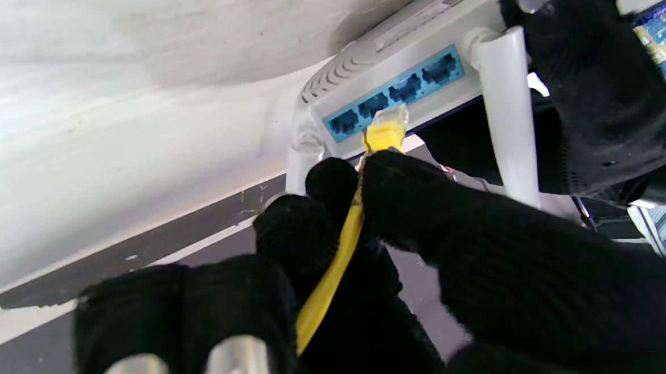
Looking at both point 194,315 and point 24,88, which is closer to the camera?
point 194,315

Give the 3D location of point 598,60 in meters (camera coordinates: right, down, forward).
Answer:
(0.077, -0.037, 0.089)

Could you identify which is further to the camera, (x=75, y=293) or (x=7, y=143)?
(x=75, y=293)

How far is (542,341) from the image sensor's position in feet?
0.16

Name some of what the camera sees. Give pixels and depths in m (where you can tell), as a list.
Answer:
- blue port strip [395, 90]: 0.142 m
- yellow Ethernet cable [332, 272]

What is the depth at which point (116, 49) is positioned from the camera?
0.12 m

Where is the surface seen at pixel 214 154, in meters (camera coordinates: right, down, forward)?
(-0.120, -0.033, 0.318)

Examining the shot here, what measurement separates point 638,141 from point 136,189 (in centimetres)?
34.4

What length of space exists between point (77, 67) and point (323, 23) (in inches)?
4.72

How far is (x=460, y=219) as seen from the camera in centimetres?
6.7

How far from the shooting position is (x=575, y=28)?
0.09 meters

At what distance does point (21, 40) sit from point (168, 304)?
0.09m

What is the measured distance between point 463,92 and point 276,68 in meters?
0.12

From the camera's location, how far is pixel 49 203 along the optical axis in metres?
0.21

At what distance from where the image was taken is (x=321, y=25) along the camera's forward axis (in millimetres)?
178

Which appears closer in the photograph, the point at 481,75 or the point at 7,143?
the point at 481,75

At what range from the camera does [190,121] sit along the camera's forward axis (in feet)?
0.69

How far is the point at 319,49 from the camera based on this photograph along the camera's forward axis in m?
0.21
